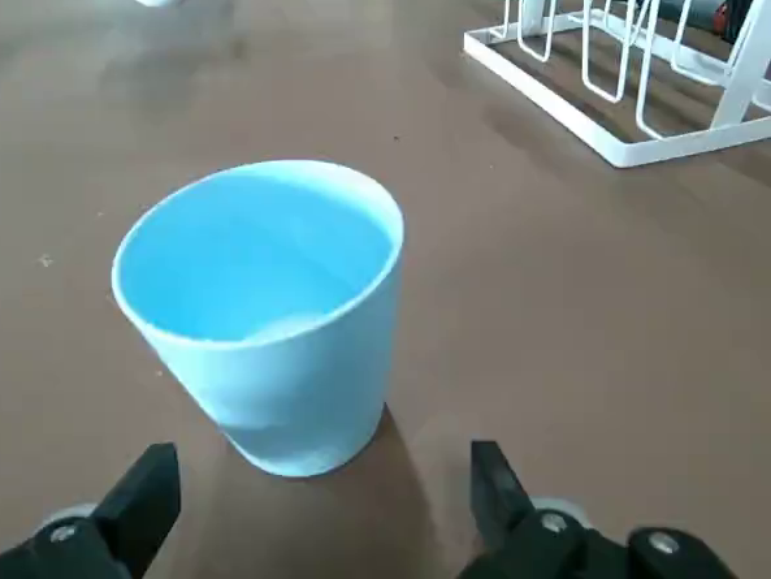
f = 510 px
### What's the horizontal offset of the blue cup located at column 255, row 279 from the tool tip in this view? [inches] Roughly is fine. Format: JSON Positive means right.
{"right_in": -1}

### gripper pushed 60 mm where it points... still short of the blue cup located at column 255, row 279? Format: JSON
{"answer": false}

